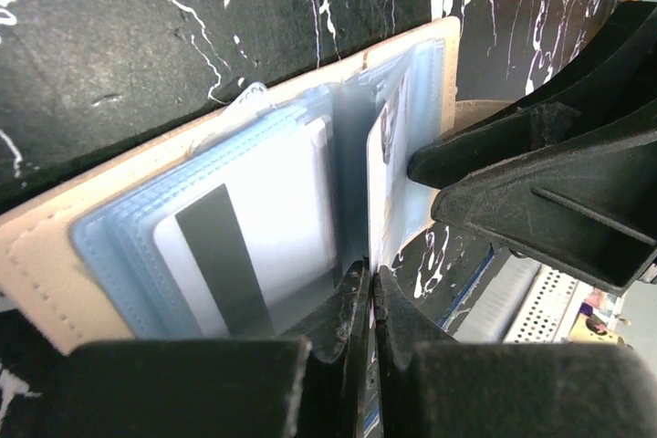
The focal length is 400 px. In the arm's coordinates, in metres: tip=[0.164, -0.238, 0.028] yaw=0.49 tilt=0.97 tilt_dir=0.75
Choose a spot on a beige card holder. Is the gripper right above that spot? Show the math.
Beige card holder: at (46, 282)
Where the gripper would land: (336, 252)
Gap right in the picture ≈ -0.080 m
Gap up in the picture ≈ 0.055 m (measured parallel to the ground, though from here the point appears below the landing spot)
Picture right, in the arm's axes = (cos(yaw), sin(yaw)) = (cos(0.49), sin(0.49)) = (0.882, 0.471)
Picture up, in the arm's axes = (-sin(yaw), cos(yaw)) = (-0.471, 0.882)
Move = gap right × picture right + gap up × picture up = -0.080 × (0.882, 0.471) + 0.055 × (-0.471, 0.882) = (-0.096, 0.011) m
Target = tip + move = (0.164, -0.238) + (-0.096, 0.011) = (0.068, -0.227) m
Distance to move = √((-0.096)² + 0.011²) = 0.097 m
Lined up (within 0.02 m)? 0.097 ≥ 0.02, so no
